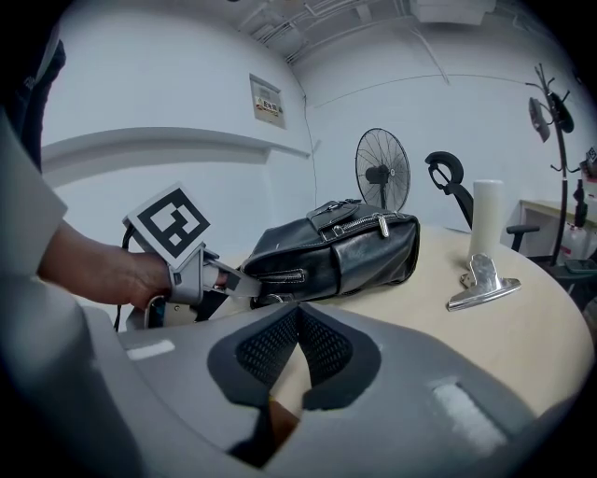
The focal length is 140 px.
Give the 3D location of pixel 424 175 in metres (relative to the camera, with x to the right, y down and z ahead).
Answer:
(1.216, -0.564, 1.034)

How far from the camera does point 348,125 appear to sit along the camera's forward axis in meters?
1.296

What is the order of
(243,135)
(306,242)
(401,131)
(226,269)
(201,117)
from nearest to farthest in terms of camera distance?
1. (226,269)
2. (306,242)
3. (201,117)
4. (243,135)
5. (401,131)

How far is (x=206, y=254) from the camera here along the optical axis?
0.442 feet

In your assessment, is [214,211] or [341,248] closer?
[341,248]

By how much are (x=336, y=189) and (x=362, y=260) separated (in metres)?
1.502

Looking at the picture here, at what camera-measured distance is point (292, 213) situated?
1.455 meters

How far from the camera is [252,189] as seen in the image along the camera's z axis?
112.7cm

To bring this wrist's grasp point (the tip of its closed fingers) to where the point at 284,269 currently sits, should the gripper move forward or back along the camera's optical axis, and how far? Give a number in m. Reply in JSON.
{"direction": "forward", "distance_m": 0.093}

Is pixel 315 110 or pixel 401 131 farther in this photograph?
pixel 315 110

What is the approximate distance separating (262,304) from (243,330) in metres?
0.159

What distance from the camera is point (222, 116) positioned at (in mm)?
724

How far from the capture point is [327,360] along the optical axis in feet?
0.215

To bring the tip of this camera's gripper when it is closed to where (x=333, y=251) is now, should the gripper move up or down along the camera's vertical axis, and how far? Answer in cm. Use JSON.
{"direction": "up", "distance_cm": 3.0}

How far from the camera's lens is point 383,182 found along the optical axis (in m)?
1.089

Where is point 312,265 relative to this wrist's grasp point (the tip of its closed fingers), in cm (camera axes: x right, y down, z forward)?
(2.6, -0.9, 8.6)

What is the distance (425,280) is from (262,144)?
1.342 m

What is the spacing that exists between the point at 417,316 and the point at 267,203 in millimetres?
1261

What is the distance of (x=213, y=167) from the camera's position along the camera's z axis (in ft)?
2.791

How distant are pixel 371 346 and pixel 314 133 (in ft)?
6.384

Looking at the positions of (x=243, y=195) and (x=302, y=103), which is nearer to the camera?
(x=243, y=195)

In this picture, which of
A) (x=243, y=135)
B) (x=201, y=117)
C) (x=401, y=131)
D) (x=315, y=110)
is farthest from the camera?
(x=315, y=110)

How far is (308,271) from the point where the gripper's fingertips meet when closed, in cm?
8.9

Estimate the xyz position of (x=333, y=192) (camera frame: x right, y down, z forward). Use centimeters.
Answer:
(39.9, -46.6, 155.1)

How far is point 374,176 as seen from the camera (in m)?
1.116

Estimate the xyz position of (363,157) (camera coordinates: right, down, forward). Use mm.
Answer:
(574, -676, 1101)

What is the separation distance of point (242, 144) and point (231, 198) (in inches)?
18.21
